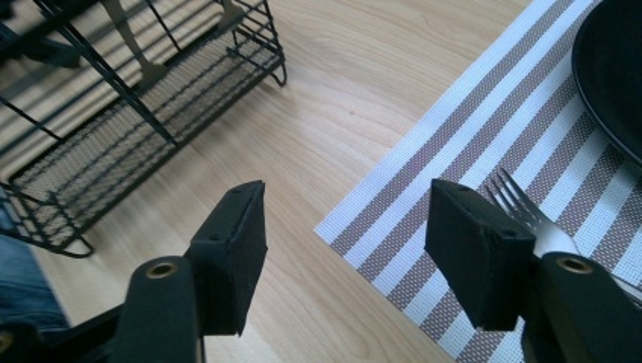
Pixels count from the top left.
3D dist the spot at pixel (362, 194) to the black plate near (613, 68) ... 0.188 meters
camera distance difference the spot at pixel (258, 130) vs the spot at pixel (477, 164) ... 0.041 meters
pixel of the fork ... (523, 210)
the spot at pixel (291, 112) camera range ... 0.259 meters
